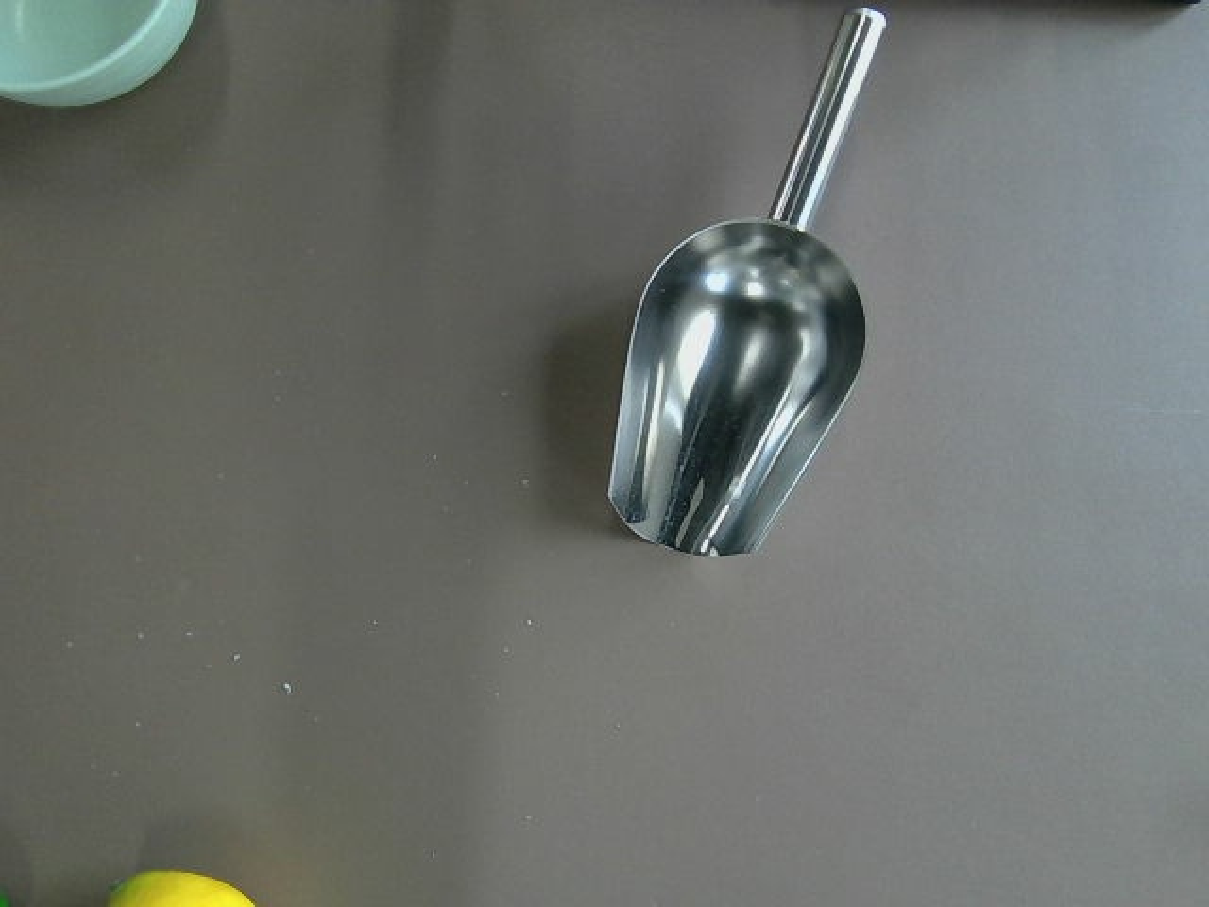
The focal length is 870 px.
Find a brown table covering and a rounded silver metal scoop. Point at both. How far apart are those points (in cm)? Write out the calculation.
Brown table covering: at (286, 475), depth ≈ 40.0 cm
Rounded silver metal scoop: at (737, 388), depth ≈ 37.8 cm
Difference across the image ≈ 20.7 cm
Depth difference = 40.0 − 37.8 = 2.2 cm
Distance = √(difference across the image² + depth difference²) = √(20.7² + 2.2²) = 20.8 cm
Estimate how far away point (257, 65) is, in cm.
41.3
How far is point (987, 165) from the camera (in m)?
0.407
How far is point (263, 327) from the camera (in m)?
0.404
